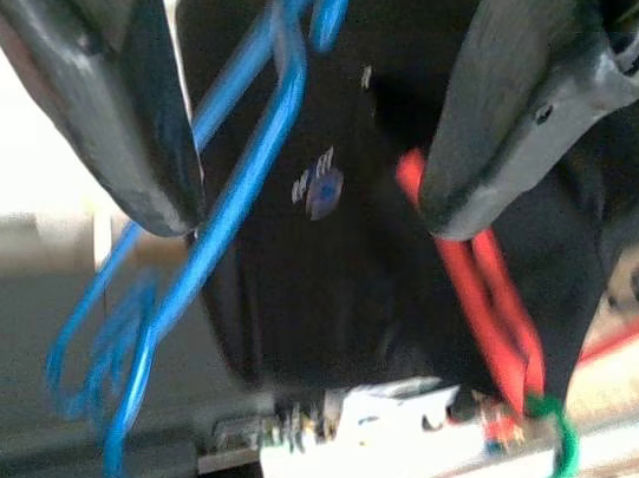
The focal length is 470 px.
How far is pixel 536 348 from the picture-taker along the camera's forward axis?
0.25 metres

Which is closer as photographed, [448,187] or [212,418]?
[448,187]

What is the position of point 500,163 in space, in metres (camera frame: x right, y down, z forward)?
(0.027, -0.011, 0.072)

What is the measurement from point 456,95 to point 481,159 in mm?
17

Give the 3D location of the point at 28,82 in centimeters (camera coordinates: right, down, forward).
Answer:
(-3.9, -2.1, 6.2)

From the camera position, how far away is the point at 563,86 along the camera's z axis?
0.207 feet

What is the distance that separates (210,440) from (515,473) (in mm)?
908

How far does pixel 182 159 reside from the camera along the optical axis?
0.08 m

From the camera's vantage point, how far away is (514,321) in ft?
0.80

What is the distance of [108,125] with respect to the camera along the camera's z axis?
63mm

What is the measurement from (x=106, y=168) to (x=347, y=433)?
117.7 cm

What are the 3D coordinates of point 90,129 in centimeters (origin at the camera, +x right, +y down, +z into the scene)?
(-3.1, -1.5, 6.3)

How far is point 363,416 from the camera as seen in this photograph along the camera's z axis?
1096 mm

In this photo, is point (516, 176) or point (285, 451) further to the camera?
point (285, 451)

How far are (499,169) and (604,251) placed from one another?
0.727 ft

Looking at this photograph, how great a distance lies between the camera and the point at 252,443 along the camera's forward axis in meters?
1.08

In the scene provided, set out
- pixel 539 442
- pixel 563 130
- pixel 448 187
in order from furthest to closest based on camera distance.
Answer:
pixel 539 442 → pixel 448 187 → pixel 563 130

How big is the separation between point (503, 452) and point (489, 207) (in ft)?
0.69

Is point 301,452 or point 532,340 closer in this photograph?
point 532,340

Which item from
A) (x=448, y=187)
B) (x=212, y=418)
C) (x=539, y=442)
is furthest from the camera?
(x=212, y=418)

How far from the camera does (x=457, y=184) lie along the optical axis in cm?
8.4

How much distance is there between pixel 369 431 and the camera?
1151mm
